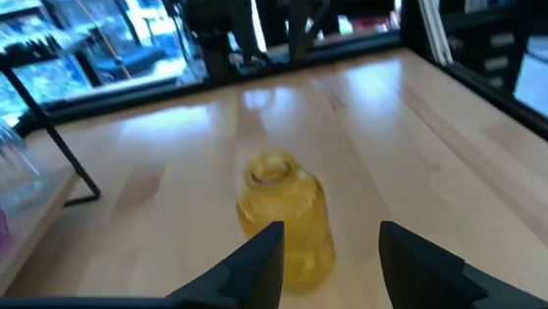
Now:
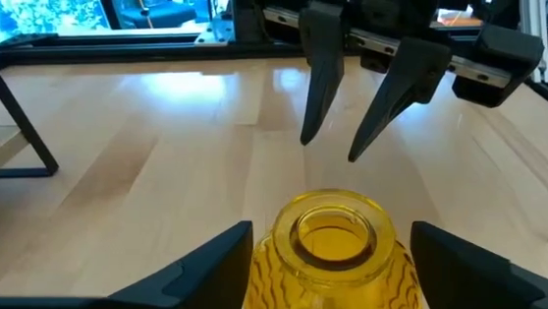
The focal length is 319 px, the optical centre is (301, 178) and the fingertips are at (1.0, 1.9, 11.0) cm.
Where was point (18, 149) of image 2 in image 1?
[74, 183]
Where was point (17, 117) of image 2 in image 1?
[71, 160]
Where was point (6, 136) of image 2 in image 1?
[68, 174]
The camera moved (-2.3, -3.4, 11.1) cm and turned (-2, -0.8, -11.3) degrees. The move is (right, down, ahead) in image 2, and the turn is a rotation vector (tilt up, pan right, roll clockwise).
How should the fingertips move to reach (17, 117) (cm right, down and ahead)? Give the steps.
Same point in image 1: (71, 160)
Lens distortion: small
Without the rotation = (71, 160) rotated by (2, 0.8, 11.3) degrees = (86, 105)
Parallax in x = 86 − 17 = 69 px
Pixels from centre = 86 − 301 = -215 px
Depth = (focal length × move right − pixels from centre × move ahead) / parallax = (319 × (-2.3) − (-215) × 11.1) / 69 = (-733.7 − (-2386.5)) / 69 = 1652.8 / 69 = 24.0 cm
Right of the camera ≈ -21.7 cm
Down from the camera ≈ -4.7 cm
Offset = (right, down, depth) − fingertips = (-21.7, -4.7, 24.0) − (1.0, 1.9, 11.0) = (-22.7, -6.6, 13.0) cm
Would closing now pinch that exact spot? no
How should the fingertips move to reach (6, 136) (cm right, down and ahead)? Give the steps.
Same point in image 1: (68, 174)
Lens distortion: small
Without the rotation = (68, 174) rotated by (2, 0.8, 11.3) degrees = (80, 118)
Parallax in x = 80 − 6 = 74 px
Pixels from centre = 80 − 301 = -221 px
Depth = (focal length × move right − pixels from centre × move ahead) / parallax = (319 × (-2.3) − (-221) × 11.1) / 74 = (-733.7 − (-2453.1)) / 74 = 1719.4 / 74 = 23.2 cm
Right of the camera ≈ -21.7 cm
Down from the camera ≈ -3.1 cm
Offset = (right, down, depth) − fingertips = (-21.7, -3.1, 23.2) − (1.0, 1.9, 11.0) = (-22.7, -5.0, 12.2) cm
Would closing now pinch that exact spot? no
